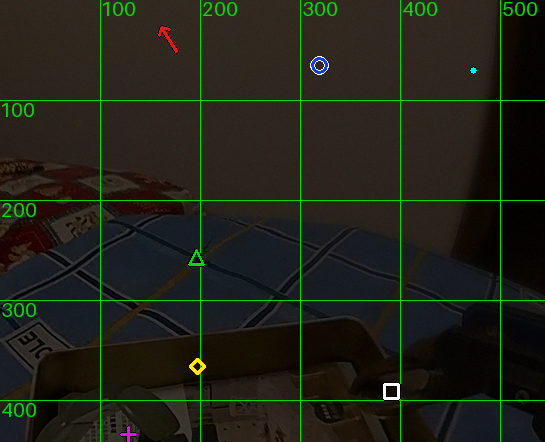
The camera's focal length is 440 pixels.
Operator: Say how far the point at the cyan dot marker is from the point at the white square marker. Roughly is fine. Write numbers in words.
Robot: One hundred sixteen centimetres
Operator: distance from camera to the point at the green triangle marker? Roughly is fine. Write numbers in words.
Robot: Thirty-eight centimetres
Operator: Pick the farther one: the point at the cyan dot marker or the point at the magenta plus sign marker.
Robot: The point at the cyan dot marker
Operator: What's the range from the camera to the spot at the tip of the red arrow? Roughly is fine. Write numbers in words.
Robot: One hundred thirty-four centimetres
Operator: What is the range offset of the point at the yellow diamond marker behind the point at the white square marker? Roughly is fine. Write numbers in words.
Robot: Eight centimetres
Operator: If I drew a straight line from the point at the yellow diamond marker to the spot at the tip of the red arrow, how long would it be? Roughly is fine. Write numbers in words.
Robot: One hundred thirty-six centimetres
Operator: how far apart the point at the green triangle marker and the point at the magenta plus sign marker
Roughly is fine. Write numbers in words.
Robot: Eighteen centimetres
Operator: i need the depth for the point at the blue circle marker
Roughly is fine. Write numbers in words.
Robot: One hundred twenty-three centimetres
